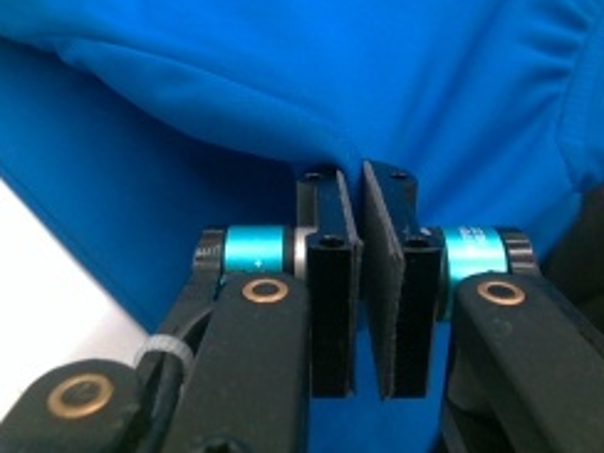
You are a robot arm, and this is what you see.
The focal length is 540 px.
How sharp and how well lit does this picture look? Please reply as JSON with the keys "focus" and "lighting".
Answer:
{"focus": "slightly soft", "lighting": "adequate"}
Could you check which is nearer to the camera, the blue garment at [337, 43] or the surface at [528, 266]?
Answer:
the surface at [528, 266]
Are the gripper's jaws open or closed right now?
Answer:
The jaws are nearly closed, with only a narrow gap between them.
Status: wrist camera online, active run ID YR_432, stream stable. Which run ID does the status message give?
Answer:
YR_432
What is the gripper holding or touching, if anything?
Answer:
Blue fabric
